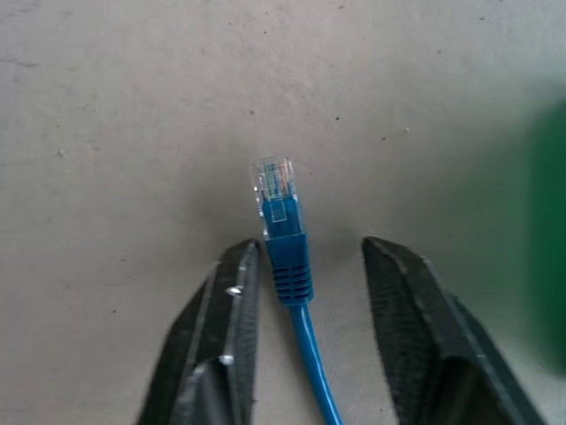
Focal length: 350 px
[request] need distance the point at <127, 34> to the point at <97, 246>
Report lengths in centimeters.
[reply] Around 6.1 centimeters, point to point.
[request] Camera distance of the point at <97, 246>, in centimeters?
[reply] 10.2 centimeters, roughly.
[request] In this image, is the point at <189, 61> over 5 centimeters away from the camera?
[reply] yes
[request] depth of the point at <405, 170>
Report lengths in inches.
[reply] About 4.1 inches from the camera.
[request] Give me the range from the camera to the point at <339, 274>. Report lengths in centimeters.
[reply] It's 10.4 centimeters away.
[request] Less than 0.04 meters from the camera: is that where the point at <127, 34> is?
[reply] no
